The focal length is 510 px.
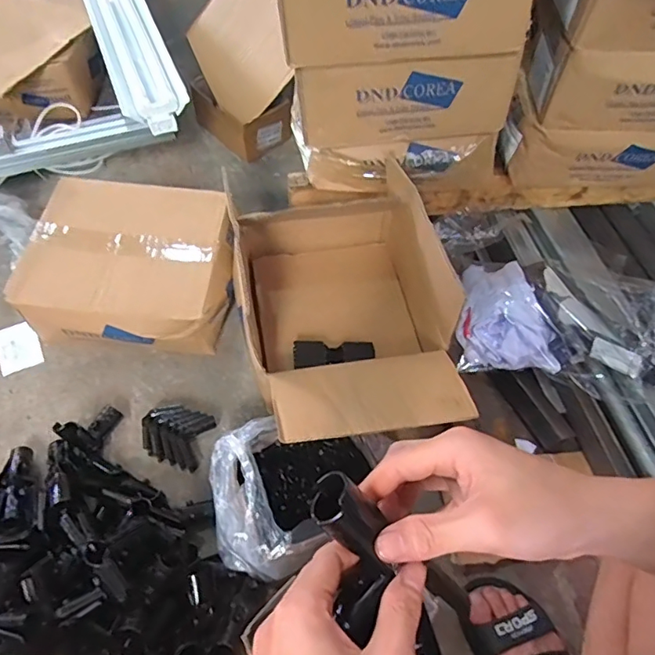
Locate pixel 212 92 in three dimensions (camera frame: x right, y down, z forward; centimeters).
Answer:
(-25.5, -52.1, 114.2)

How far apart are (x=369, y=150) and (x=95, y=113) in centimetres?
77.9

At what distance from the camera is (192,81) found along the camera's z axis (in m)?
1.156

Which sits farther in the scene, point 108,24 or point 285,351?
point 108,24

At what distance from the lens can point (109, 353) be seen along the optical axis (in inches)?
35.16

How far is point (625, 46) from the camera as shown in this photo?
68.1 cm

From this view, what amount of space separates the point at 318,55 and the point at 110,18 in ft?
2.259

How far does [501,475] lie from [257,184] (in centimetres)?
96.4

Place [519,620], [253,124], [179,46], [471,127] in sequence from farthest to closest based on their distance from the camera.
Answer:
[179,46]
[253,124]
[471,127]
[519,620]

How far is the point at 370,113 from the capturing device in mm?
749

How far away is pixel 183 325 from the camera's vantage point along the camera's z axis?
0.818 meters

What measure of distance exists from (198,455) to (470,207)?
65.7cm

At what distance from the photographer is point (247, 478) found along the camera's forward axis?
0.661m

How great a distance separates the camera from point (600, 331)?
0.814m

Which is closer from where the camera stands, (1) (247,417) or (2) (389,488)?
(2) (389,488)

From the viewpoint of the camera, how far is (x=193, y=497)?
30.05 inches

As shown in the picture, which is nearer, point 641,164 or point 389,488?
point 389,488

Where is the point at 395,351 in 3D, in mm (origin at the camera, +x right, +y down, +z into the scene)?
(116, 41, 877)

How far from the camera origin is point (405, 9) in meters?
0.615

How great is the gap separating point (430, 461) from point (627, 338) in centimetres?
62.5

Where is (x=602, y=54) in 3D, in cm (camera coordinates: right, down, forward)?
(37.2, -36.9, 69.5)

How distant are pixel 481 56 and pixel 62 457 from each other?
0.802 m

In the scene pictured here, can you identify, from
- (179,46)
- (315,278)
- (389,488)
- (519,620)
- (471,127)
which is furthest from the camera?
(179,46)
